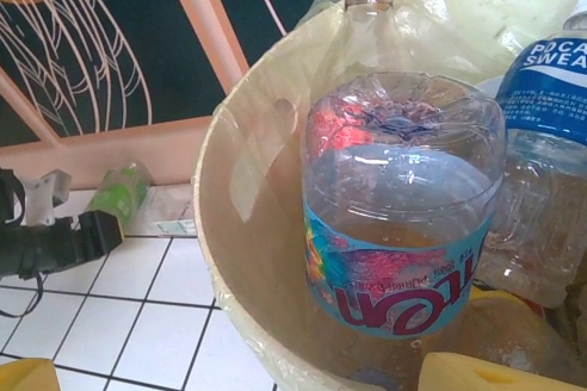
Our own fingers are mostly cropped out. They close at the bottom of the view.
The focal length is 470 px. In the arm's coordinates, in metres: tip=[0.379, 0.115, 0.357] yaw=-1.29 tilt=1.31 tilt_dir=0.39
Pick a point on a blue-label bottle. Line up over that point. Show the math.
Blue-label bottle: at (561, 142)
Where the gripper would land: below the image
Error right in the image ~ 0.123 m
Error up in the image ~ 0.126 m
Image right, in the arm's axes = (cos(yaw), sin(yaw)) = (cos(-1.29), sin(-1.29)) = (0.277, -0.961)
Image up, in the arm's axes = (-sin(yaw), cos(yaw)) = (0.961, 0.277)
Move = error right * image right + error up * image up = 0.123 * (0.277, -0.961) + 0.126 * (0.961, 0.277) = (0.155, -0.083) m
New position = tip + move = (0.379, 0.115) + (0.155, -0.083) = (0.534, 0.032) m
Length of the move = sqrt(0.155**2 + (-0.083)**2) = 0.176 m
Lined up before moving (within 0.02 m)? 0.176 >= 0.02, so no
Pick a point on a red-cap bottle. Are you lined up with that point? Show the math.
Red-cap bottle: at (365, 33)
Where the gripper would land: below the image
Error right in the image ~ 0.064 m
Error up in the image ~ 0.229 m
Image right, in the arm's axes = (cos(yaw), sin(yaw)) = (cos(-1.29), sin(-1.29)) = (0.277, -0.961)
Image up, in the arm's axes = (-sin(yaw), cos(yaw)) = (0.961, 0.277)
Move = error right * image right + error up * image up = 0.064 * (0.277, -0.961) + 0.229 * (0.961, 0.277) = (0.238, 0.002) m
New position = tip + move = (0.379, 0.115) + (0.238, 0.002) = (0.617, 0.117) m
Length of the move = sqrt(0.238**2 + 0.002**2) = 0.238 m
Lined up (within 0.02 m)? 0.238 >= 0.02, so no
